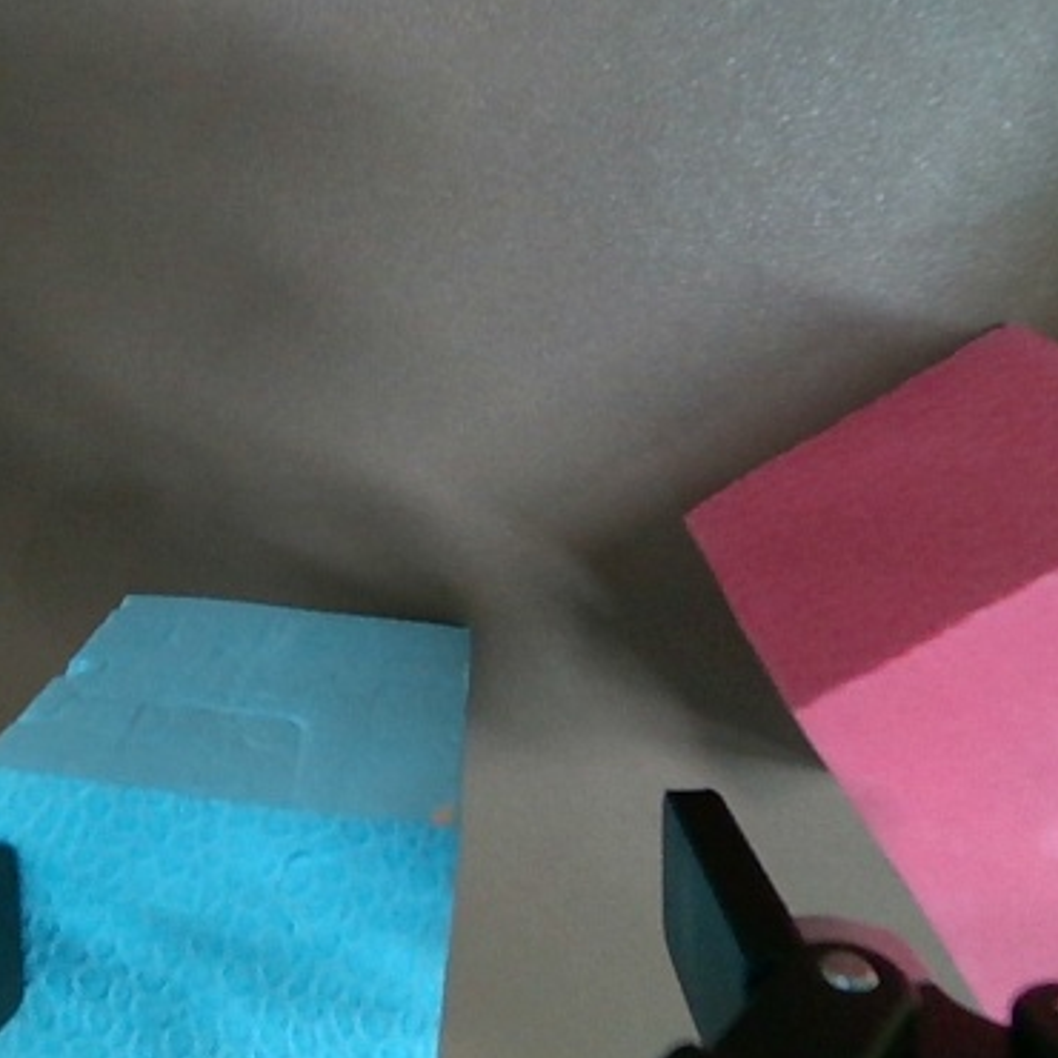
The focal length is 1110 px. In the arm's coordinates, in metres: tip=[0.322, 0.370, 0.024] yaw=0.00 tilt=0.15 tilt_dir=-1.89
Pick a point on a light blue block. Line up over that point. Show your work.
Light blue block: at (238, 856)
Going straight down, the gripper lands at: (339, 807)
Error right in the image ≈ -0.009 m
Error up in the image ≈ 0.012 m (measured in the arm's xy plane; from this camera angle, the point appears below the landing spot)
Image right, in the arm's axes = (cos(yaw), sin(yaw)) = (cos(0.00), sin(0.00)) = (1.000, 0.000)
Image up, in the arm's axes = (-sin(yaw), cos(yaw)) = (0.000, 1.000)
Move = error right × image right + error up × image up = -0.009 × (1.000, 0.000) + 0.012 × (0.000, 1.000) = (-0.009, 0.012) m
Goal = tip + move = (0.322, 0.370) + (-0.009, 0.012) = (0.313, 0.382) m
Distance to move = √((-0.009)² + 0.012²) = 0.015 m
Lined up before moving (within 0.02 m)? 0.015 < 0.02, so yes
